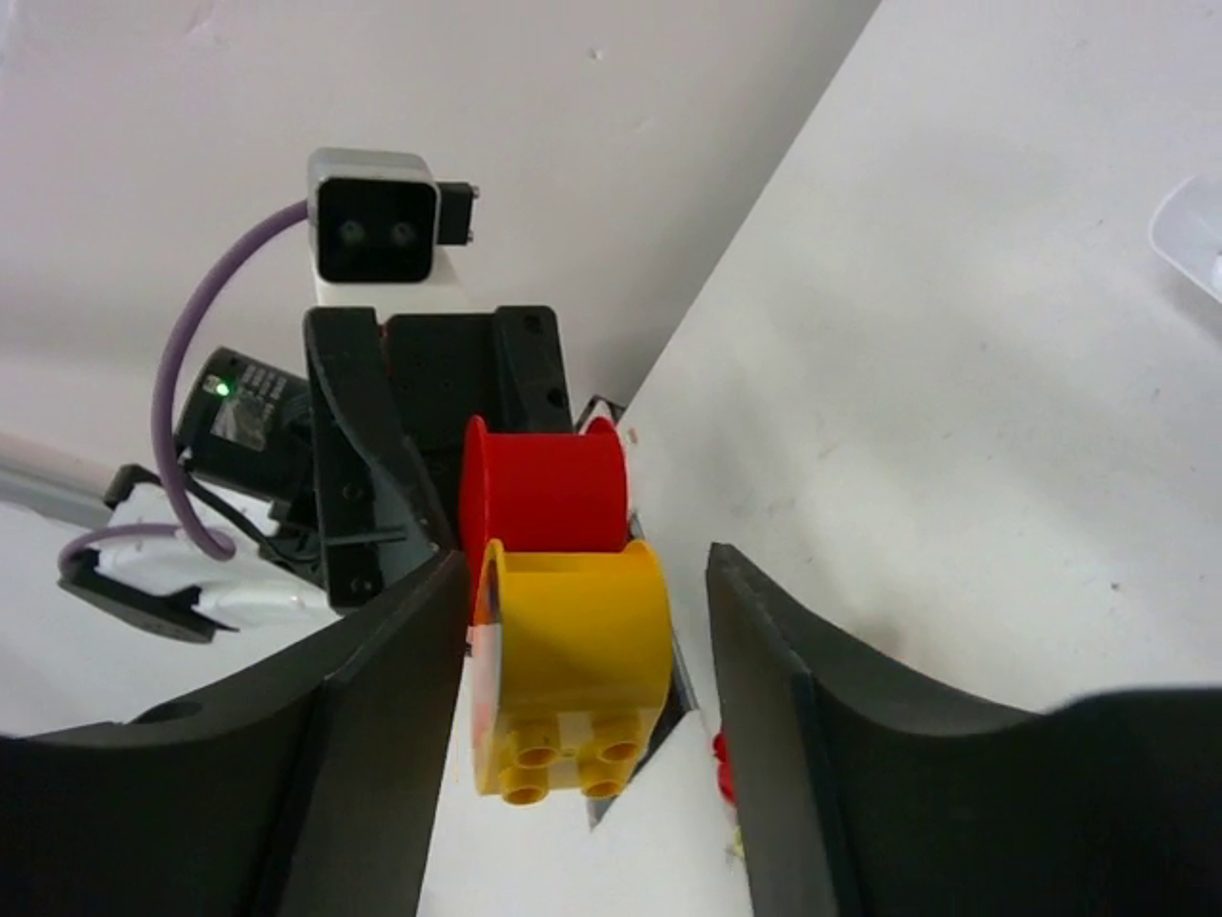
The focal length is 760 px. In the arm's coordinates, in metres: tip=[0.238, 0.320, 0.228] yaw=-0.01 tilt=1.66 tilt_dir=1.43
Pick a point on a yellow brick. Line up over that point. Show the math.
Yellow brick: pixel (568, 661)
Going straight down, the gripper lands at: (1177, 806)
Gap right in the image ~ -0.007 m
Gap up in the image ~ -0.019 m, ignoring height (the point only appears above the landing spot because of the viewpoint)
Image right, in the arm's axes = (cos(yaw), sin(yaw)) = (cos(-0.01), sin(-0.01)) = (1.000, -0.010)
Image up, in the arm's axes = (-sin(yaw), cos(yaw)) = (0.010, 1.000)
Move = gap right * image right + gap up * image up = -0.007 * (1.000, -0.010) + (-0.019) * (0.010, 1.000) = (-0.007, -0.019) m
Target = tip + move = (0.238, 0.320) + (-0.007, -0.019) = (0.231, 0.301) m
Distance to move = sqrt((-0.007)**2 + (-0.019)**2) = 0.02025 m
Lined up already (within 0.02 m)? 0.02025 >= 0.02, so no
